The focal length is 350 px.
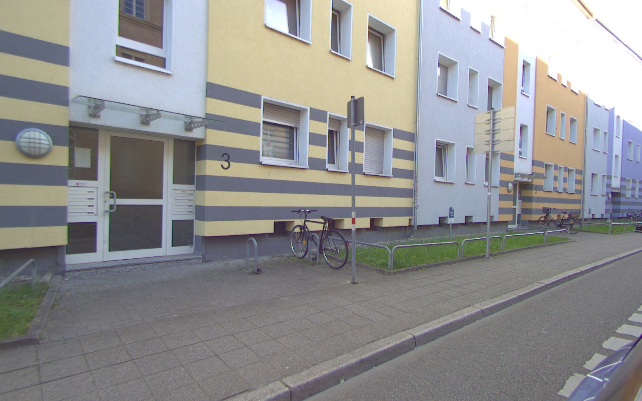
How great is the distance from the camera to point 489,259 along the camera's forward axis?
8234mm

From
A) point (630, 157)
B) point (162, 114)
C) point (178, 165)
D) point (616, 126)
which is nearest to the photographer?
point (162, 114)

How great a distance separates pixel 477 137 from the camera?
8.94 metres

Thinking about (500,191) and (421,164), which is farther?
(500,191)

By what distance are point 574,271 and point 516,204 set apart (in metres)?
10.00

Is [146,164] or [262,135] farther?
[146,164]

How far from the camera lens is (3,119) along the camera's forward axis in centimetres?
457

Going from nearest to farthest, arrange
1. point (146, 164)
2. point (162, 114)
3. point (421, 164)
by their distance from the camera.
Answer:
1. point (162, 114)
2. point (146, 164)
3. point (421, 164)

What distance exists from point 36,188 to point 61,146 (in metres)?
0.65

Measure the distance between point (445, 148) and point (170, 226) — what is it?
32.7 feet

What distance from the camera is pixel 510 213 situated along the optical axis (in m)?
15.1

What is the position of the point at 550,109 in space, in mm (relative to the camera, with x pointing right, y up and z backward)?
(11951, 4541, -18483)

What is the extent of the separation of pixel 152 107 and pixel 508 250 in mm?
9072

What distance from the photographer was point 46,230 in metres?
4.93

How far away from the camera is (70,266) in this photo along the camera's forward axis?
5.34 metres

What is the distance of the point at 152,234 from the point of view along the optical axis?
629 centimetres

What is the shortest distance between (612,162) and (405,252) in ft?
79.0

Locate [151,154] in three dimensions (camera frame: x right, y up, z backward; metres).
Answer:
(-3.79, 0.98, -7.79)

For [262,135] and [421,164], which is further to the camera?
[421,164]

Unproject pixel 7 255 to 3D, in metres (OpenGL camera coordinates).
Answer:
(-4.32, -0.73, -4.77)

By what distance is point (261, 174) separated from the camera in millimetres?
7307

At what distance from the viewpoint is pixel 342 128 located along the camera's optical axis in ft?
30.0

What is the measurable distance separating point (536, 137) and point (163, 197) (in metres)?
16.8
